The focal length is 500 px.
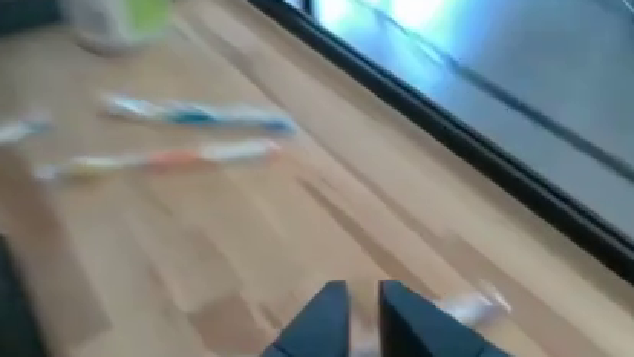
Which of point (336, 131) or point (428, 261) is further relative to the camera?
point (336, 131)

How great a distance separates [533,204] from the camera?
40.4 cm

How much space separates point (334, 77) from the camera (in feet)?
1.790

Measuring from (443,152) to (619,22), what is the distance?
2653 mm

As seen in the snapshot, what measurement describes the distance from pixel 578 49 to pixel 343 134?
7.456 feet

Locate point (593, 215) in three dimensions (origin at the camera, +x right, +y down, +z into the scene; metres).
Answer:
(0.213, 0.029, 0.378)

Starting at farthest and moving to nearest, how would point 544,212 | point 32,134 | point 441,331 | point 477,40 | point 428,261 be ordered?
point 477,40, point 32,134, point 544,212, point 428,261, point 441,331

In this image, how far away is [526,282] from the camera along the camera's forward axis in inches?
13.86

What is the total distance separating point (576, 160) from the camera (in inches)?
70.27

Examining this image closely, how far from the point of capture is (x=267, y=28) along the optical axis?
2.047 ft

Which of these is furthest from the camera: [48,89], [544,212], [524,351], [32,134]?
[48,89]

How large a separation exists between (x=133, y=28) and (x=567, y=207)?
0.477 m

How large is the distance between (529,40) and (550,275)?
2.294 meters

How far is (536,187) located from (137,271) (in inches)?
12.51

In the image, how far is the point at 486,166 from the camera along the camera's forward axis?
433mm

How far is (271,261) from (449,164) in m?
0.186

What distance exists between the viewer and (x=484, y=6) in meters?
2.617

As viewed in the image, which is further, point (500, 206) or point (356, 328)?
point (500, 206)

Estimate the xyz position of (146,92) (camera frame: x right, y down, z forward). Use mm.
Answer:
(-175, -87, 516)

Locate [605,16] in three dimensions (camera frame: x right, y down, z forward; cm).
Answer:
(149.2, -83.5, 259.2)

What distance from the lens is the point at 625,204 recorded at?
1630 millimetres

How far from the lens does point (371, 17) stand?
2.532 meters

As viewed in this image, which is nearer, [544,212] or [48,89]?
[544,212]
